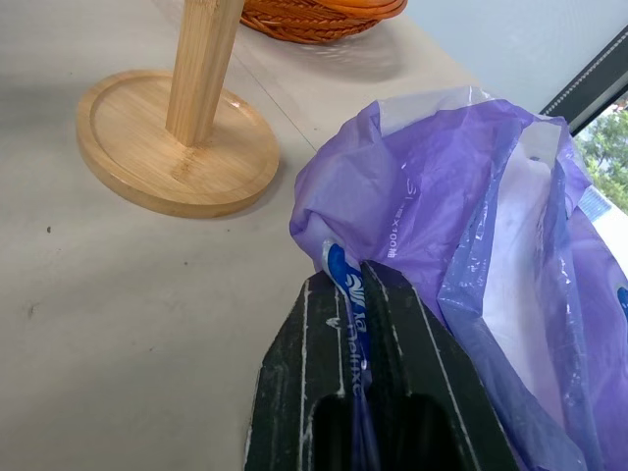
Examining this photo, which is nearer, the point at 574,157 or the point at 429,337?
the point at 429,337

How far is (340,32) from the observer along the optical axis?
1.245 feet

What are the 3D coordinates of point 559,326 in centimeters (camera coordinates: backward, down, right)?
(-10.6, 2.5, 6.9)

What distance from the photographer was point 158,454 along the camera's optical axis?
0.472ft

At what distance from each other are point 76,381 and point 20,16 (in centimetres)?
25.3

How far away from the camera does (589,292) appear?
4.37 inches

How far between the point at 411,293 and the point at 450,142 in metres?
0.063

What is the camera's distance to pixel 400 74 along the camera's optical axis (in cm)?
43.1

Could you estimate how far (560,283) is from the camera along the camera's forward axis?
11.2 cm

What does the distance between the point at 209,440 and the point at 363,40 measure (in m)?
0.435

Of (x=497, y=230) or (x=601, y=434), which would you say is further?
(x=497, y=230)

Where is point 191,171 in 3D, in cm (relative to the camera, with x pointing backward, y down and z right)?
(-22.1, -3.7, -6.7)

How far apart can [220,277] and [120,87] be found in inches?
5.54

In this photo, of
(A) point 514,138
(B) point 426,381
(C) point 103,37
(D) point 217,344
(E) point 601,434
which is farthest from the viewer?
(C) point 103,37

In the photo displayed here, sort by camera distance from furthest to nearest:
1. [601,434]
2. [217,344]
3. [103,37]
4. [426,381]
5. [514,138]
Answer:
[103,37] > [217,344] > [514,138] > [601,434] > [426,381]

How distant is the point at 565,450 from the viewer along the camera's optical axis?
0.071m

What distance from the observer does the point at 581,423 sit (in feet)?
0.269

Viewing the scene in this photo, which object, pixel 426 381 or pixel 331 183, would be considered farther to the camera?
pixel 331 183

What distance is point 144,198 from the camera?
0.203m

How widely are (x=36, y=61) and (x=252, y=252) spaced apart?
0.604 ft

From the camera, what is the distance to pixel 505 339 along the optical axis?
0.104 m

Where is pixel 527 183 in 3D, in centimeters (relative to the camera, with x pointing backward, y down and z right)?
(-12.8, -1.7, 7.3)

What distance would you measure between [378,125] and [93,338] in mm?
140
